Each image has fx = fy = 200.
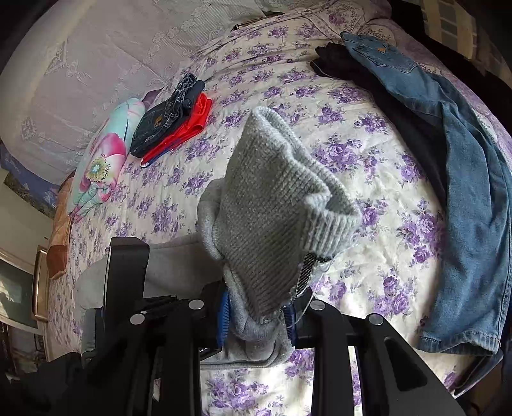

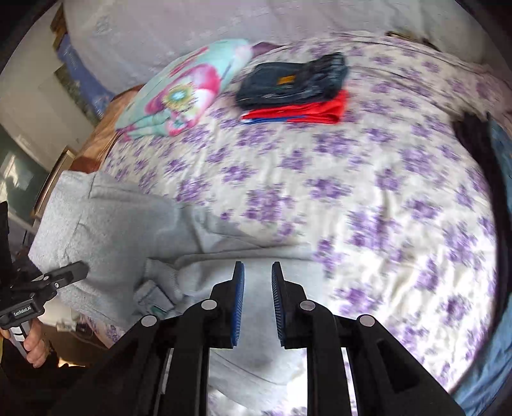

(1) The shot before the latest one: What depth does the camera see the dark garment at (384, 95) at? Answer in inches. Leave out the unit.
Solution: 9.1
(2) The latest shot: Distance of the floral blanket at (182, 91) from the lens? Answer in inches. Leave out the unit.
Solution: 16.3
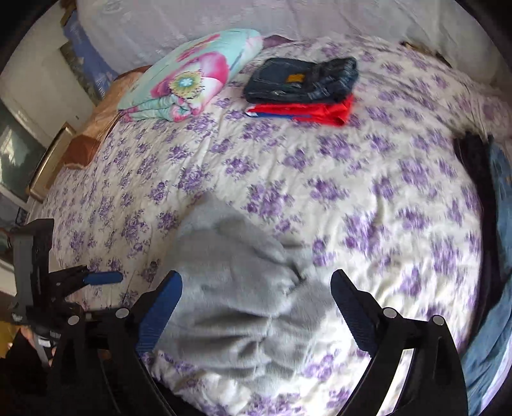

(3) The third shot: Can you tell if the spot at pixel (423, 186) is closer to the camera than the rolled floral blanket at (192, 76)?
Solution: yes
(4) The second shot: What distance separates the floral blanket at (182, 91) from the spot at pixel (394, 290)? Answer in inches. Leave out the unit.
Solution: 23.9
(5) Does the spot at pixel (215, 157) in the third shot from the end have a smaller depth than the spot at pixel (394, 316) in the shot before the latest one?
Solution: no
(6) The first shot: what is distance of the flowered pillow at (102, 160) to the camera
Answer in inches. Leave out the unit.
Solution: 17.9
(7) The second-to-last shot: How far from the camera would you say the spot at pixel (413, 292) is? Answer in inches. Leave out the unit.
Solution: 7.3
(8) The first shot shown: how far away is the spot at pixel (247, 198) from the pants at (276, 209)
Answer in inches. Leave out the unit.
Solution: 0.7
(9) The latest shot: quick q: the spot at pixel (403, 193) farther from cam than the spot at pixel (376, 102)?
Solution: no
